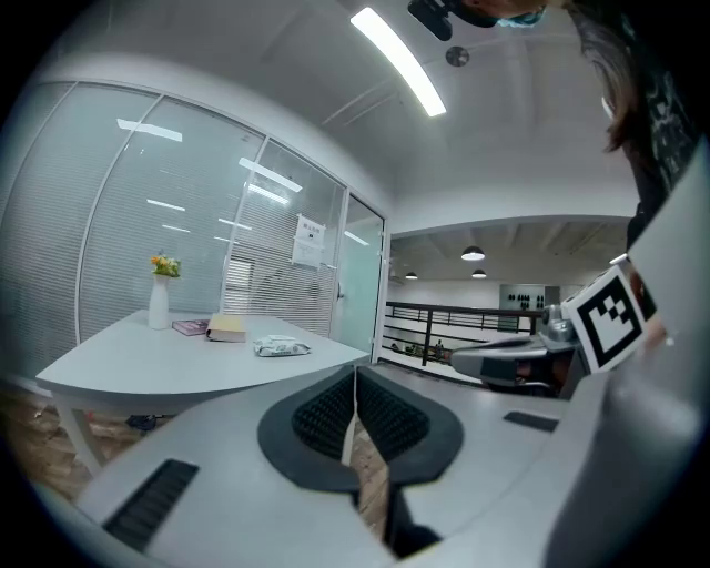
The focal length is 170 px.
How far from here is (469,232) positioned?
3.332 meters

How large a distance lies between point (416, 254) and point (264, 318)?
13.716 feet

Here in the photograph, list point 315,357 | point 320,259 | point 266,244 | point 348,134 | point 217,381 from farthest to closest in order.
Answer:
point 348,134 → point 320,259 → point 266,244 → point 315,357 → point 217,381

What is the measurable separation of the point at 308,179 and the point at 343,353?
1.759 metres

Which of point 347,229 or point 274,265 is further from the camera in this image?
point 347,229

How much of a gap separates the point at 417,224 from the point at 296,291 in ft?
7.179

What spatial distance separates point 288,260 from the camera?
147.8cm

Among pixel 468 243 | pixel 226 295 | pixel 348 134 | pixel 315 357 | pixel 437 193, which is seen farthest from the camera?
pixel 468 243

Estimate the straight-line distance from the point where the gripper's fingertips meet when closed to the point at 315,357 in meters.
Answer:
0.542

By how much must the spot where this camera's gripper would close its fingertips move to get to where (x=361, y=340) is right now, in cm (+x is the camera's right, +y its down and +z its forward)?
(8.8, 77.7, 233.2)

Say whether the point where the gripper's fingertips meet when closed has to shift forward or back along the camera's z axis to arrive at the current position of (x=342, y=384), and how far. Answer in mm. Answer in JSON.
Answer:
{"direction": "back", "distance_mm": 20}

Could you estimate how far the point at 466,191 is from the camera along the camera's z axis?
2.097m

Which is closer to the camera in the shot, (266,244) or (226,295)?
(226,295)

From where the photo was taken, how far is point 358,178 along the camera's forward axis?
2.207 m

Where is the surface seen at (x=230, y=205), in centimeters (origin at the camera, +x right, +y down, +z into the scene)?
(-97.3, -62.1, 106.0)

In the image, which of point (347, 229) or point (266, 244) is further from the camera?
point (347, 229)

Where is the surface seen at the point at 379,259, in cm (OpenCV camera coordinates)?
(41.8, -43.0, 273.2)

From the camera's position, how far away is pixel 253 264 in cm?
123.7

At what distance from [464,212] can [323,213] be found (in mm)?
2029

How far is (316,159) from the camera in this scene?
65.06 inches

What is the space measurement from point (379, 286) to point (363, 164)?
197.1 centimetres

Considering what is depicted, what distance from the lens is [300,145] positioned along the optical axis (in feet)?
4.836

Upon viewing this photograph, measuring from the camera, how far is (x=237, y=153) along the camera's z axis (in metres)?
1.032

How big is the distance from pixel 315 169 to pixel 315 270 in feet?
3.814

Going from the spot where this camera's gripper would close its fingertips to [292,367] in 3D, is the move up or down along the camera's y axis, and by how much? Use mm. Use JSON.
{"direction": "down", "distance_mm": 206}

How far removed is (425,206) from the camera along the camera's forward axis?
2.538 meters

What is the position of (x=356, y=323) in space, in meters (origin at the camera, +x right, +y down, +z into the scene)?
(0.028, 0.551, 2.352)
